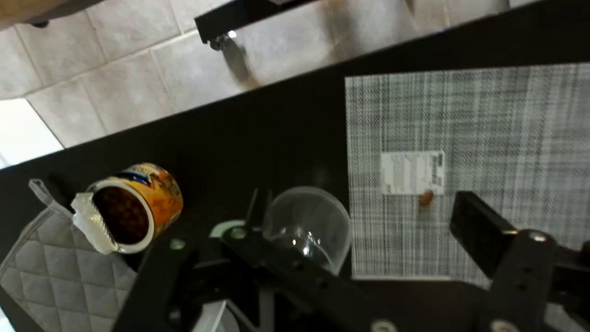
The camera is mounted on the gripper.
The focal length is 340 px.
From the viewpoint of this photo, the gray tray near 511,134 is 31.5 cm away.
Of the two, the surface at 175,312 and the surface at 12,223, the farther is the surface at 12,223.
From the viewpoint of this photo, the surface at 447,200 is 34.8 cm away.
